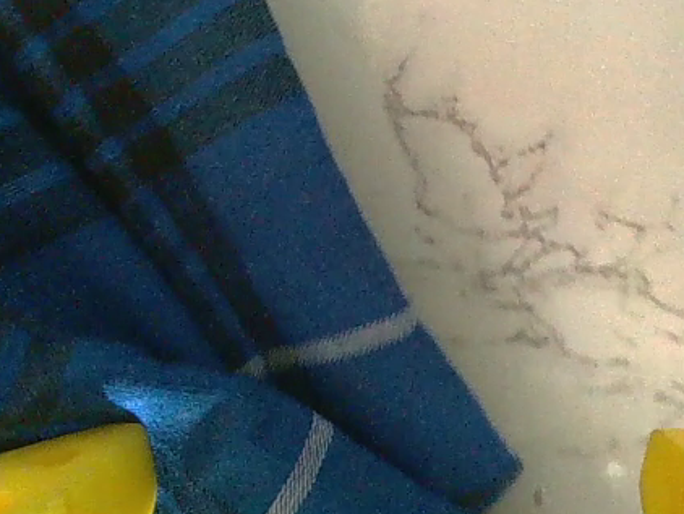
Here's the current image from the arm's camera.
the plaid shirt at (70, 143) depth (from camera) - 11 cm.
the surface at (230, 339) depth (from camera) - 11 cm.
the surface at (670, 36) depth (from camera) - 10 cm.
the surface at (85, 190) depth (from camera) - 11 cm.
